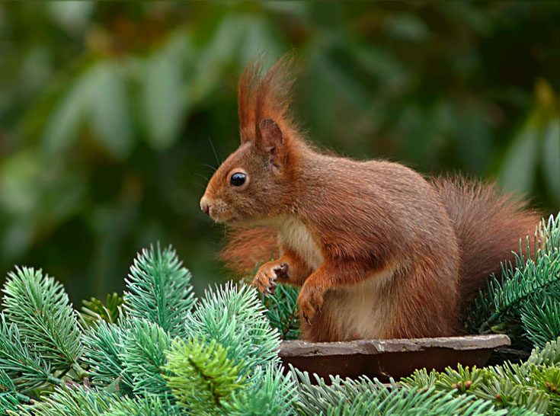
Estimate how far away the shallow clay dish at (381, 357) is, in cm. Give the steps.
Edges: (279, 350), (510, 344)
Actual size ≈ 13.0 cm
Apparent size = √((510 - 279)² + (350 - 344)²) = 231 px
Focal length ≈ 7300 px
Distance from the camera = focal length · actual size / apparent size = 7300 · 13.0 / 231 = 410.8 cm
